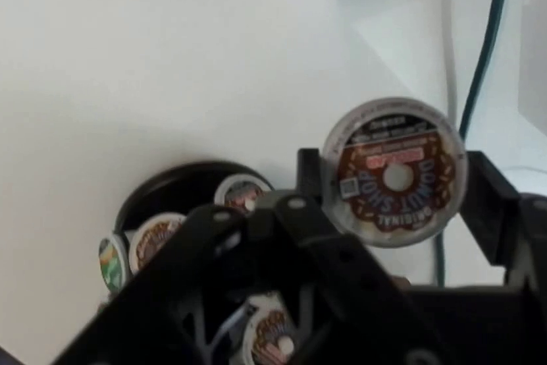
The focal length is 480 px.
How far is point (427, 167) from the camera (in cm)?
15.8
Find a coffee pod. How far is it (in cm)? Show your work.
Pixel: (395, 155)
Edges: (393, 98), (397, 247)
Size in the image = sqrt((397 - 393)^2 + (247 - 98)^2) = 149 px
Physical size: about 4.9 cm
Depth = focal length * physical size / size in the image = 480 * 4.9 / 149 = 15.8 cm
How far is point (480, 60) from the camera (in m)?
0.410
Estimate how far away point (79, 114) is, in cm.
35.0
